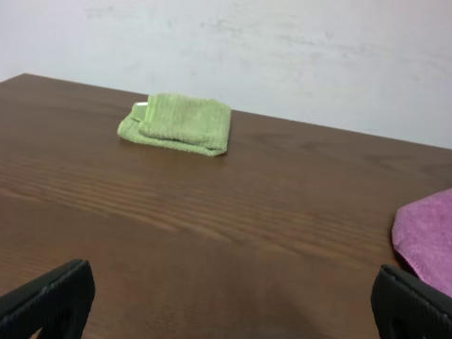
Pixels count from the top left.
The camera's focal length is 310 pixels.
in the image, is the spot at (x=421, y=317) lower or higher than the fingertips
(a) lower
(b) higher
(a)
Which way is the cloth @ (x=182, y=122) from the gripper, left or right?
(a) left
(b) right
(a)
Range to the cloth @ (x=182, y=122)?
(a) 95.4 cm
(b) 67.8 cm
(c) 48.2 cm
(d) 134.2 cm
(c)
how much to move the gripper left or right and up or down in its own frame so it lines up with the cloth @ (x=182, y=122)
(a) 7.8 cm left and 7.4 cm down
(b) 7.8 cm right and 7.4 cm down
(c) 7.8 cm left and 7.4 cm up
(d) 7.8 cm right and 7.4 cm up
(a)
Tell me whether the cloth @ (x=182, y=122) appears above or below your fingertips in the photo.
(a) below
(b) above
(b)
